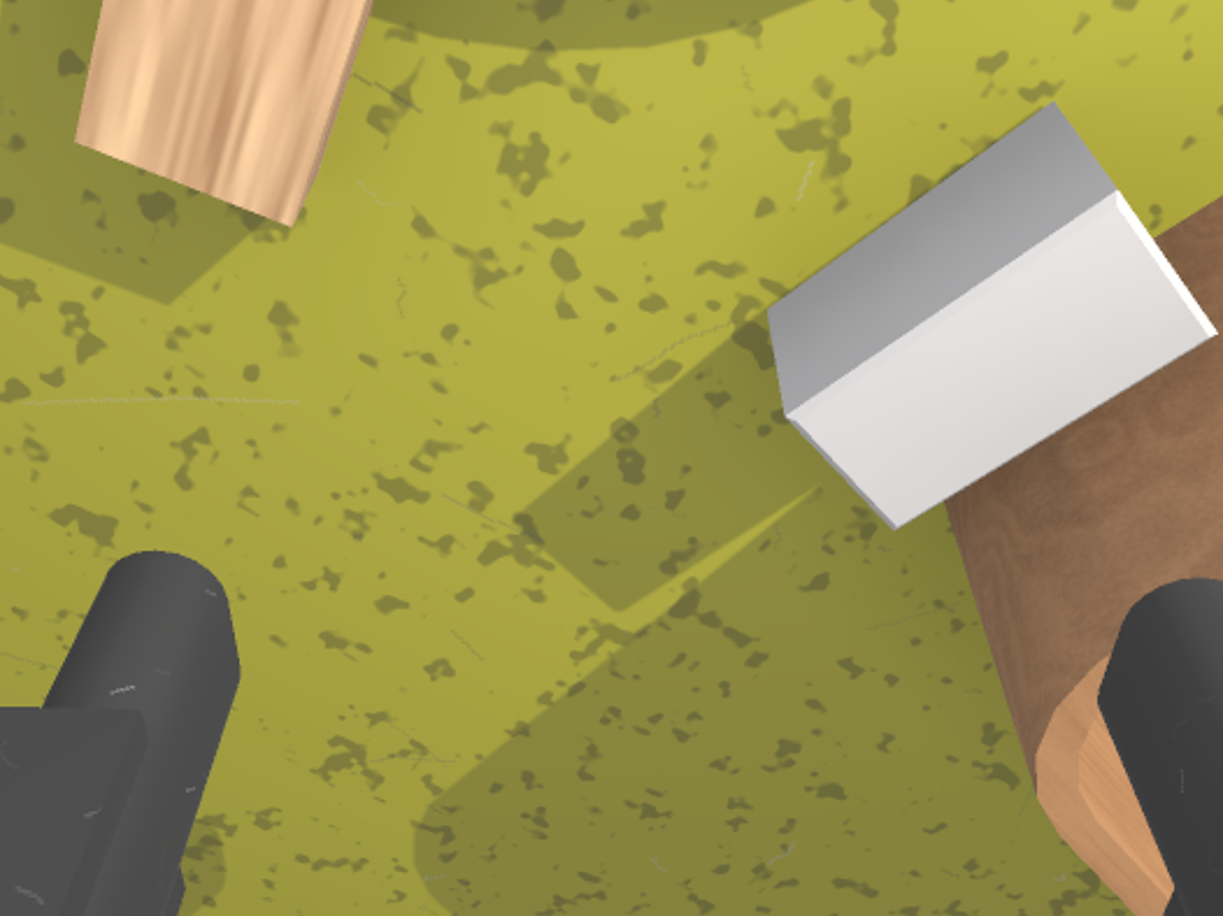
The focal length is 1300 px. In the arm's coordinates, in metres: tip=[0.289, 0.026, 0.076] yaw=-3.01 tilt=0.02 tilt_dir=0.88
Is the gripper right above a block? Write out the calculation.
Block: pixel (980, 321)
Spot straight below the gripper: (657, 207)
Gap right in the picture ≈ 0.049 m
Gap up in the picture ≈ 0.000 m
Picture right, in the arm's axes = (cos(yaw), sin(yaw)) = (cos(-3.01), sin(-3.01)) = (-0.991, -0.131)
Picture up, in the arm's axes = (-sin(yaw), cos(yaw)) = (0.131, -0.991)
Move = gap right * picture right + gap up * picture up = 0.049 * (-0.991, -0.131) + 0.000 * (0.131, -0.991) = (-0.049, -0.006) m
Target = tip + move = (0.289, 0.026) + (-0.049, -0.006) = (0.240, 0.020) m
Distance to move = sqrt((-0.049)^2 + (-0.006)^2) = 0.049 m
Lined up (within 0.02 m)? 0.049 >= 0.02, so no
